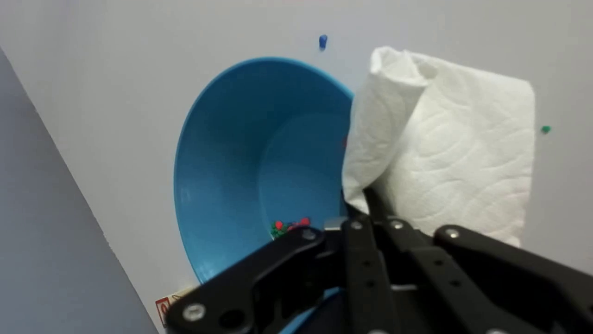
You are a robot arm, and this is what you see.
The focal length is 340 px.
range to the white napkin at (458, 148) (cm):
15
farther from viewpoint point (10, 82) vs point (462, 105):
point (10, 82)
point (217, 112)–the white napkin at (458, 148) distance (cm):
15
camera range to point (545, 271) (cm):
10
point (221, 144) → point (10, 82) length (cm):
58
